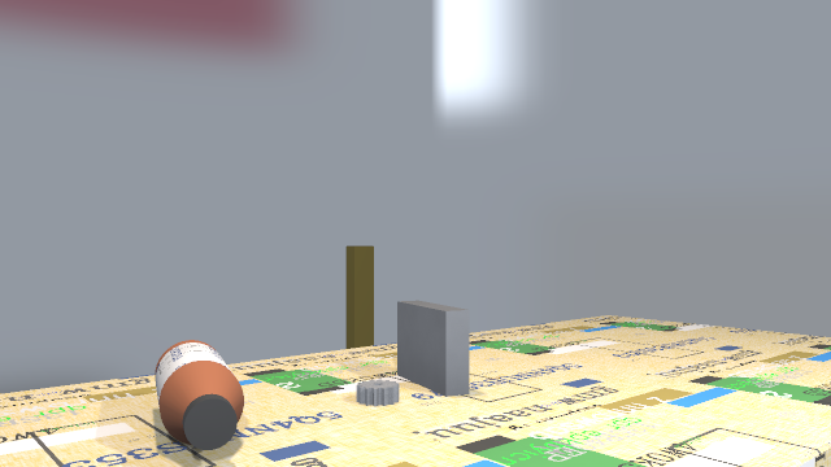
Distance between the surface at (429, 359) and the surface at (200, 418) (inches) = 9.9
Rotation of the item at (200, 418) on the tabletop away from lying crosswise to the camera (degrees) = 67
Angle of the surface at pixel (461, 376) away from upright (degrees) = 0
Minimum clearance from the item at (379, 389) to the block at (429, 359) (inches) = 1.6
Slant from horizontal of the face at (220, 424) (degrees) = 90
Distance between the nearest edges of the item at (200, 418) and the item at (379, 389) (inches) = 4.0
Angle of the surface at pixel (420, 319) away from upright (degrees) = 0
